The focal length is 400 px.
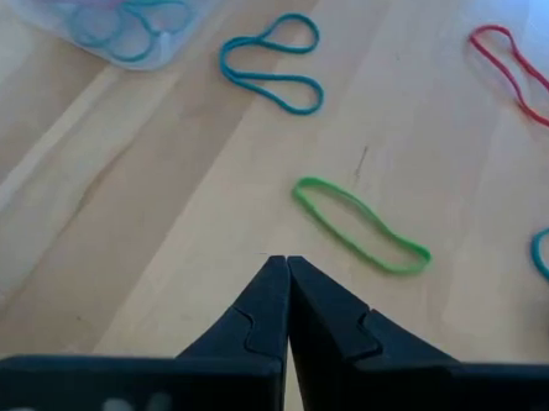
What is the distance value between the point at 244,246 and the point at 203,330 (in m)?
0.05

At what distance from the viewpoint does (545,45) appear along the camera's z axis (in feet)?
0.98

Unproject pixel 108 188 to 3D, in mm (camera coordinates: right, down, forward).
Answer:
(-89, -9, 206)

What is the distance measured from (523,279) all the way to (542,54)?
17.2cm

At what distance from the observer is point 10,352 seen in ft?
0.54

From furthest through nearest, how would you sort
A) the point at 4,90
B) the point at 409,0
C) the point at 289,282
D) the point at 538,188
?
the point at 409,0, the point at 538,188, the point at 4,90, the point at 289,282

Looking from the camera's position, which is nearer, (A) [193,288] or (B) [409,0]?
(A) [193,288]

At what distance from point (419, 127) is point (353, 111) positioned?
0.136 ft

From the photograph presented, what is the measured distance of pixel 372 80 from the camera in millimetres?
264

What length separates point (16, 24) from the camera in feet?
0.80

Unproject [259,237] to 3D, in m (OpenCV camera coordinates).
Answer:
(-0.009, 0.017, 0.207)

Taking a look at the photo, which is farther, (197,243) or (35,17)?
(35,17)

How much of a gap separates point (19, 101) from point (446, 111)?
0.26 meters

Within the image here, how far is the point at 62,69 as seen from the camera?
23.4 cm

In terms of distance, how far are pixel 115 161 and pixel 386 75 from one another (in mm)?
179

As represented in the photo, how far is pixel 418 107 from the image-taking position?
0.26 m

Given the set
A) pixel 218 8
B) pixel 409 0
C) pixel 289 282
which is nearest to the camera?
pixel 289 282

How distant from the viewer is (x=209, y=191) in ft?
0.70

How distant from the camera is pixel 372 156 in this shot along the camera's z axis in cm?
23.9

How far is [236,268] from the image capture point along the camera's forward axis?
0.20 meters

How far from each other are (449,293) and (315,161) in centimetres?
9.7

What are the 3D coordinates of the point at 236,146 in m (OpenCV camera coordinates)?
(-0.022, -0.034, 0.228)
